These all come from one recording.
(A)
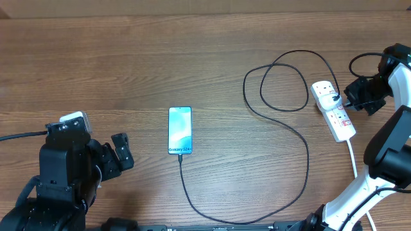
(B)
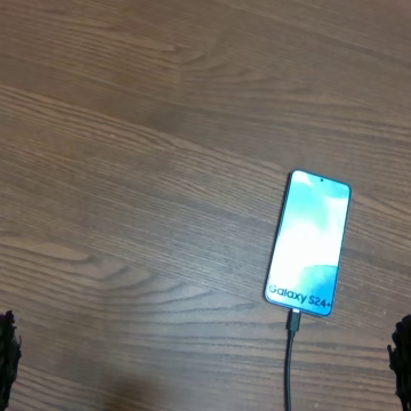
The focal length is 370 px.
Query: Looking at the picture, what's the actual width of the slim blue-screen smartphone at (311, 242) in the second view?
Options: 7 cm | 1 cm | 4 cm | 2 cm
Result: 7 cm
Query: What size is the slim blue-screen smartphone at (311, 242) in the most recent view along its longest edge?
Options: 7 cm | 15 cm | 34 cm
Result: 15 cm
